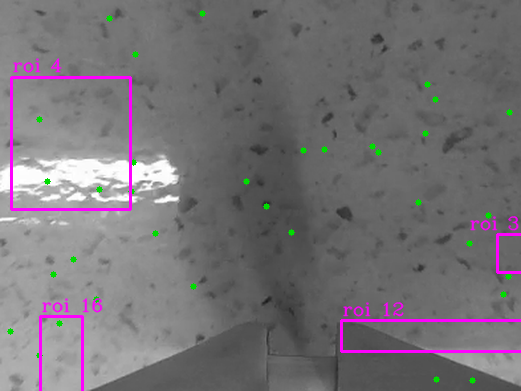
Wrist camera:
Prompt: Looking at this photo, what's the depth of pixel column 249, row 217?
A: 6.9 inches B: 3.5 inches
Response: B: 3.5 inches

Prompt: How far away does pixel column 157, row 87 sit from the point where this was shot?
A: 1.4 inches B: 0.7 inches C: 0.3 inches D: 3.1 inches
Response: D: 3.1 inches

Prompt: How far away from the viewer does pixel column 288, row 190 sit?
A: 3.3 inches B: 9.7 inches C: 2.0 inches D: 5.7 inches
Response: A: 3.3 inches

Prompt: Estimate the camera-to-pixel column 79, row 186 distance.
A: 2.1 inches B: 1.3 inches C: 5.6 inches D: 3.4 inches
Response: D: 3.4 inches

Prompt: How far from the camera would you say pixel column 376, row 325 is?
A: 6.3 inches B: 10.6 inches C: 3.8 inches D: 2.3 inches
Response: C: 3.8 inches

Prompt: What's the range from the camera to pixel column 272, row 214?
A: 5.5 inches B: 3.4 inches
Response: B: 3.4 inches

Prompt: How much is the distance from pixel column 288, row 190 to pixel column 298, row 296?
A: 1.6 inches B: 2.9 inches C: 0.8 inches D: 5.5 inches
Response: C: 0.8 inches

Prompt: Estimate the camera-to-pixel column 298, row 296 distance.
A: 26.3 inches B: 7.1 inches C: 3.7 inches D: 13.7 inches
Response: C: 3.7 inches

